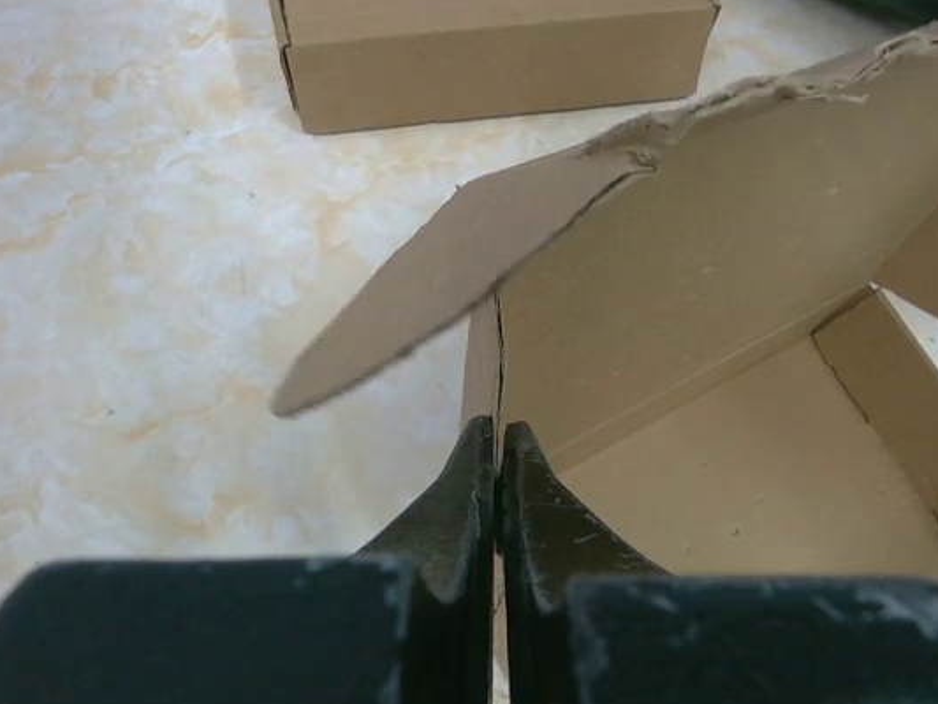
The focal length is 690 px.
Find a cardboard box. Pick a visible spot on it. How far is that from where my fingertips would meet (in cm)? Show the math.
Where the fingertips would meet: pixel (509, 440), depth ~ 14.9 cm
Cardboard box: pixel (419, 25), depth ~ 38.1 cm
Ahead = object depth - fingertip depth = 38.1 - 14.9 = 23.2 cm
Right of the fingertips ~ -4.9 cm
Down from the fingertips ~ -20.1 cm
Distance = sqrt(ahead**2 + right**2 + down**2) = sqrt(23.2**2 + (-4.9)**2 + (-20.1)**2) = 31.1 cm
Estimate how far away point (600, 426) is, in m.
0.318
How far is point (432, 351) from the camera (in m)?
0.384
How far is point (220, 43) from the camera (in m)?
0.435
